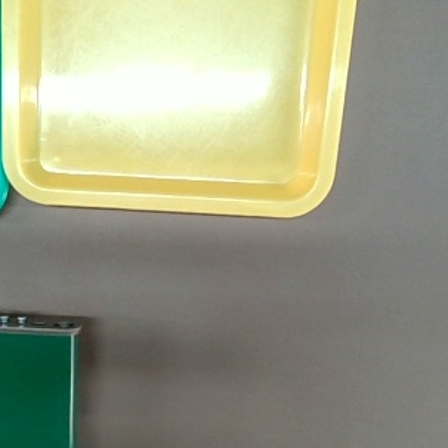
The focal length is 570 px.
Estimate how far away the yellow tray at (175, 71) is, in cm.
43.8
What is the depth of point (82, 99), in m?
0.469
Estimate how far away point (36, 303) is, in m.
0.512
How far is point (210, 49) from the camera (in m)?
0.457
